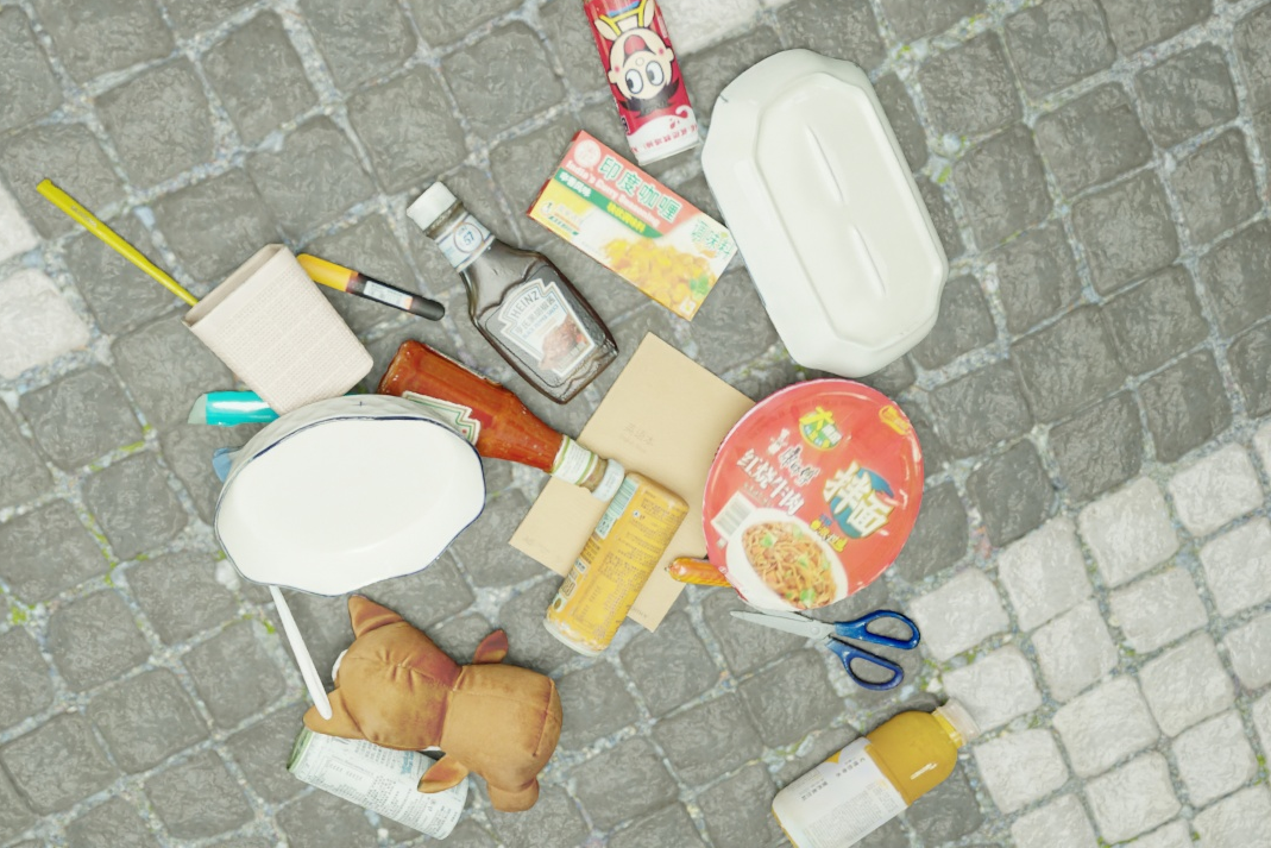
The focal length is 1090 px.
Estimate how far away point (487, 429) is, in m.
0.836
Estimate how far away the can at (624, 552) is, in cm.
88.4
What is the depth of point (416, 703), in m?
0.822
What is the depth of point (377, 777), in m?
0.886
